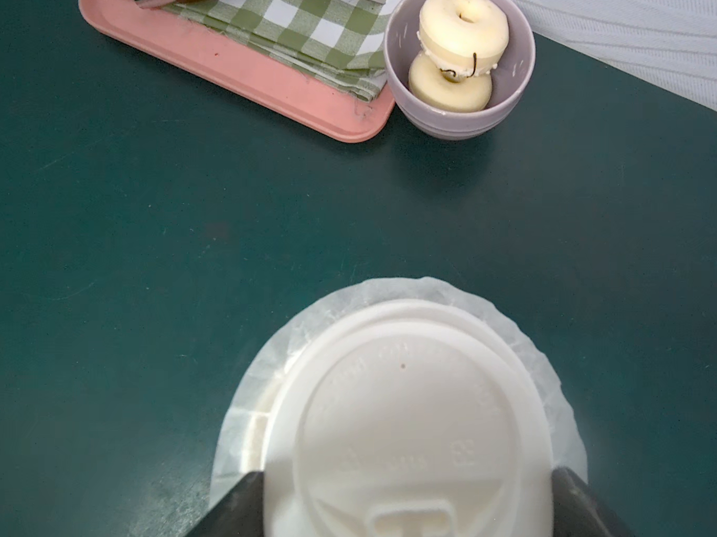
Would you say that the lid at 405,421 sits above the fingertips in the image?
yes
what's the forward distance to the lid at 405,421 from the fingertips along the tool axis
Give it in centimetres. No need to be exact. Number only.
1
